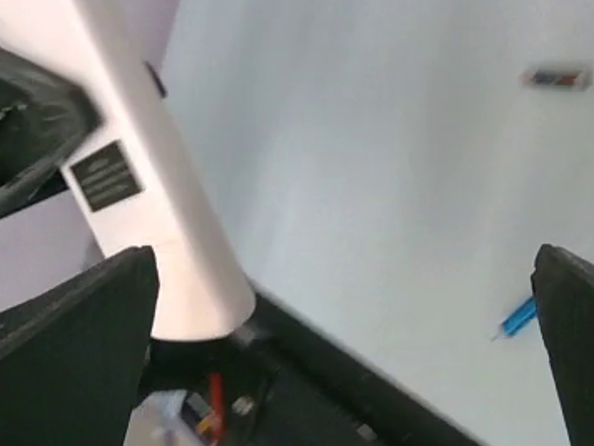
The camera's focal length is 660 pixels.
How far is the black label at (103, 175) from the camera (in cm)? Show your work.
Physical size ≈ 1.6 cm
Edges: (93, 154), (116, 200)
Apparent size = √((116 - 93)² + (200 - 154)²) = 51 px
Distance from the camera = focal length × physical size / apparent size = 660 × 1.6 / 51 = 20.7 cm
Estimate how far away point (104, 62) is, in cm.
18.5
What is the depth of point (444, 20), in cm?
46.7
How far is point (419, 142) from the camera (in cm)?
46.6
